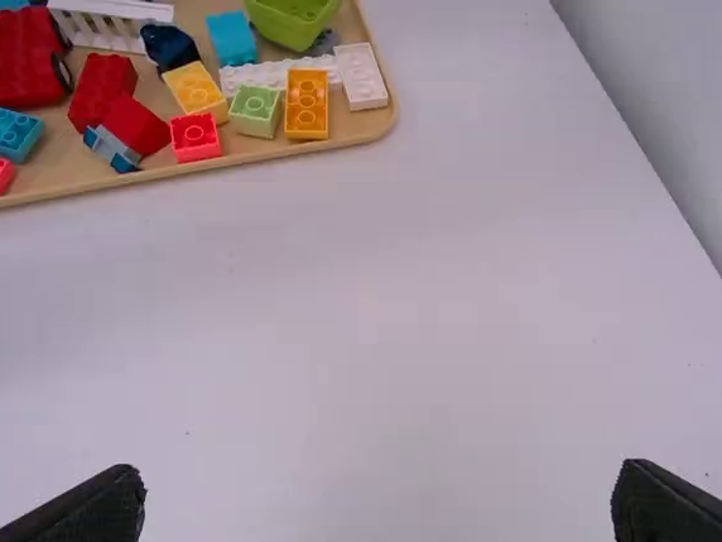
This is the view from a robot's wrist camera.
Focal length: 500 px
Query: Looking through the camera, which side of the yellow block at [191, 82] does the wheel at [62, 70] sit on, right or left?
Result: Left.
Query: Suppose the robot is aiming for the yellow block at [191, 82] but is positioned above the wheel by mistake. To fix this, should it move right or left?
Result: Right.
